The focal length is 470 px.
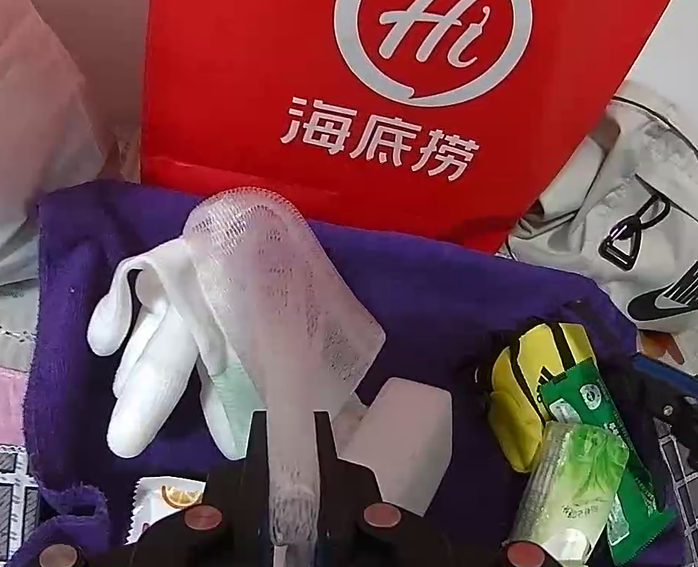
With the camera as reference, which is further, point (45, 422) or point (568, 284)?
point (568, 284)

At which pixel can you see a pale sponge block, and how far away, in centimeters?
(405, 441), 16.6 centimeters

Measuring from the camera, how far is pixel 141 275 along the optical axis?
5.74 inches

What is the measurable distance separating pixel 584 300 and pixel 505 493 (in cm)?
14.8

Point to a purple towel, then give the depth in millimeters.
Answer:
(416,297), 271 millimeters

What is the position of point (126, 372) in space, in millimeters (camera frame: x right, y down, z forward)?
(-81, 32, 155)

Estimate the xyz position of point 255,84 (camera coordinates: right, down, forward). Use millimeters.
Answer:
(-38, -86, 184)

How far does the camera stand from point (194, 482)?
166mm

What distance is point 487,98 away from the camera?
0.20 m

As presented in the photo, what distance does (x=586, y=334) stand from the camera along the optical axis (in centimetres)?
28.5

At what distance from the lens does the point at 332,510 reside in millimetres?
80

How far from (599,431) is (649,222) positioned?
171 mm

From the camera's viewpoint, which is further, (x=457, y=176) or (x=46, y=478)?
(x=457, y=176)

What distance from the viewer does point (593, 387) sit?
263 mm

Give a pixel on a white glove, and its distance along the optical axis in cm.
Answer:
[144,366], 14.5 cm

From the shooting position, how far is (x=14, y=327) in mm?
180

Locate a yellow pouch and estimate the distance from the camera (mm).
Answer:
[522, 388], 240 mm

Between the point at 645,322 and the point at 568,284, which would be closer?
the point at 568,284

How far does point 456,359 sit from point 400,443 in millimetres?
107

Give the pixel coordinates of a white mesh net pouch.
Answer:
[280,305]

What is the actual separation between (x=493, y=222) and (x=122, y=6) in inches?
10.28

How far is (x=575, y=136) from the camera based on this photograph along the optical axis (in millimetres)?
226

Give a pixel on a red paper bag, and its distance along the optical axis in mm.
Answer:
(394,32), 170 mm
